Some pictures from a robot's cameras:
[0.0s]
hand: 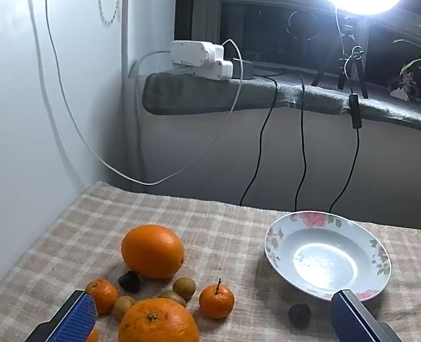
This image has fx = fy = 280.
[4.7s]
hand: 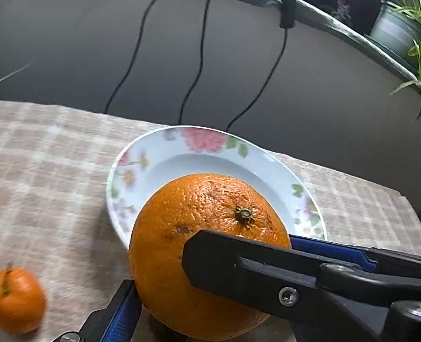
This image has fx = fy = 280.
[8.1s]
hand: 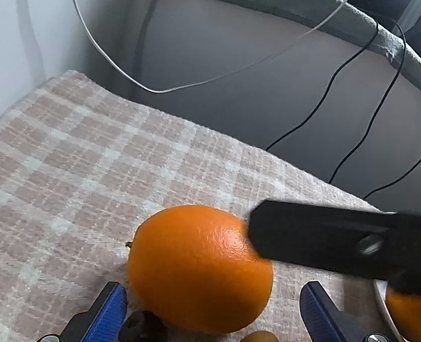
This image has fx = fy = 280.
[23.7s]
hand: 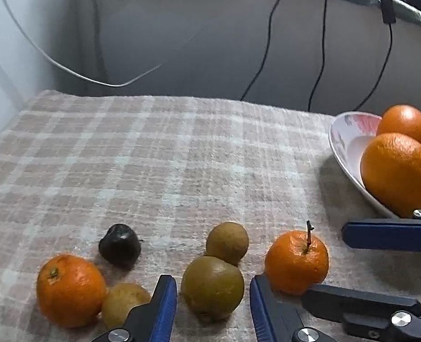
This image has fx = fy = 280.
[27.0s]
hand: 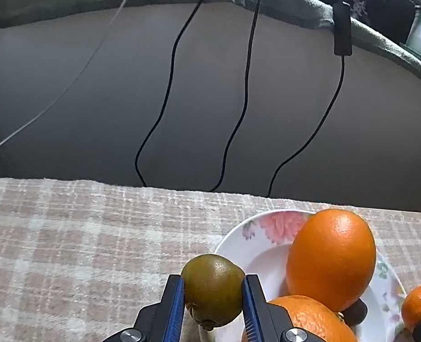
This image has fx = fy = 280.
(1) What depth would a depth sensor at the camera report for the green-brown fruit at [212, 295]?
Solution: About 10.6 centimetres.
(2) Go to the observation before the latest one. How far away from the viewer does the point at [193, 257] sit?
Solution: I'd say 16.5 centimetres.
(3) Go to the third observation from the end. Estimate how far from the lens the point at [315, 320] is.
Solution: The camera is 8.8 centimetres from the point at [315, 320].
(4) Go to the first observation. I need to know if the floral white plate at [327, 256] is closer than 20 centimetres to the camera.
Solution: nope
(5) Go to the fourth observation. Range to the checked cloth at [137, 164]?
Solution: The depth is 22.5 centimetres.
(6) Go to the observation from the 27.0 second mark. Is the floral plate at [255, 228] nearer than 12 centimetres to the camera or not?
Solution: nope
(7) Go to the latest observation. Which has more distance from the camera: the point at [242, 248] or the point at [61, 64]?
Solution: I'd go with the point at [61, 64].
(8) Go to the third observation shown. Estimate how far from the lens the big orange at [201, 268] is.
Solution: The camera is 11.0 centimetres from the big orange at [201, 268].
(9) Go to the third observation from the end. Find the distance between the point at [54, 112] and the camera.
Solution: Looks like 22.1 centimetres.
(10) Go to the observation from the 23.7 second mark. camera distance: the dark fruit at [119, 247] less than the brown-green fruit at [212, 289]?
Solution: nope
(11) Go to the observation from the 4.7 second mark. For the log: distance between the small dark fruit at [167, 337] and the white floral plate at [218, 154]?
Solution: Roughly 17.0 centimetres in a straight line.
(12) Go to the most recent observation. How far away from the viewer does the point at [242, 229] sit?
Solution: The point at [242, 229] sits about 19.1 centimetres away.
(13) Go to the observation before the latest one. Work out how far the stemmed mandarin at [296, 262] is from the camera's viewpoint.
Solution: Roughly 13.5 centimetres from the viewpoint.
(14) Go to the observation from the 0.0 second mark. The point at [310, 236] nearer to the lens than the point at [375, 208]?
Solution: yep
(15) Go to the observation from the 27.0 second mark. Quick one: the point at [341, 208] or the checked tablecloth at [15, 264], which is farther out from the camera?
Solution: The point at [341, 208] is further away.
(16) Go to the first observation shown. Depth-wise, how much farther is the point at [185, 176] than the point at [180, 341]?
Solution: Roughly 45.0 centimetres farther from the camera.
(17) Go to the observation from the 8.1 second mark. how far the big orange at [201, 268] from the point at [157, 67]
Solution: Best guess: 37.3 centimetres.
